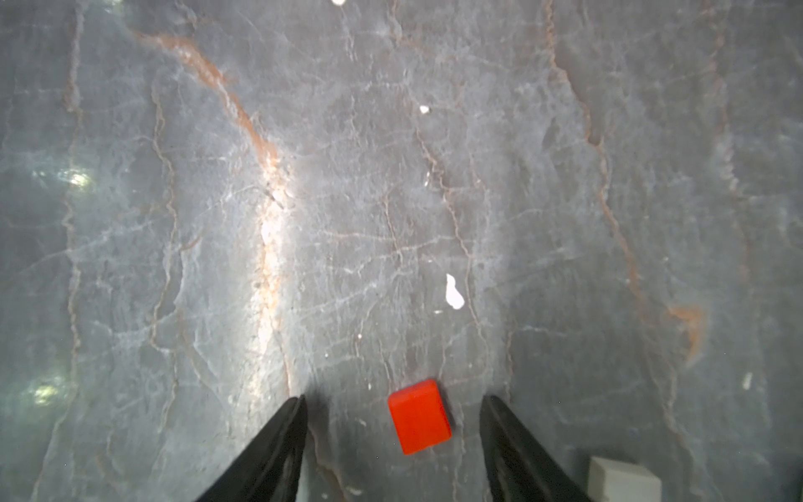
Edge to edge, the small red cover at (419, 417) spans 0.7 in.
In this image, the depth of the white block at (625, 478) is roughly 3.5 in.
The direct distance between the white block at (625, 478) and the small red cover at (419, 417) works out to 2.6 in.
Seen from the camera, the small red cover at (419, 417) lies at a depth of 3.6 in.
